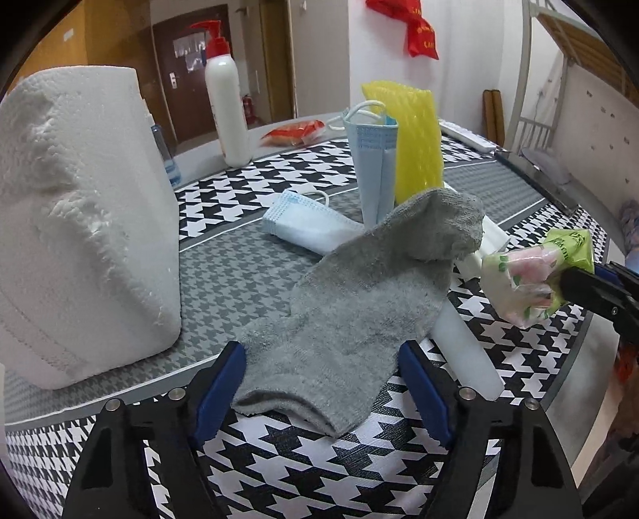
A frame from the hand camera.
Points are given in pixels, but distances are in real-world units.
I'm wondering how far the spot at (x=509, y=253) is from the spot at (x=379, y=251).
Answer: 67 millimeters.
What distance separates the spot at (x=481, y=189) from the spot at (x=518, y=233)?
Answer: 76 millimeters.
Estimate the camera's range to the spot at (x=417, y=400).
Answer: 86 millimeters.
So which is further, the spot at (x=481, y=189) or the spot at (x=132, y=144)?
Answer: The spot at (x=481, y=189).
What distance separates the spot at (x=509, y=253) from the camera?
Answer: 86 millimeters.
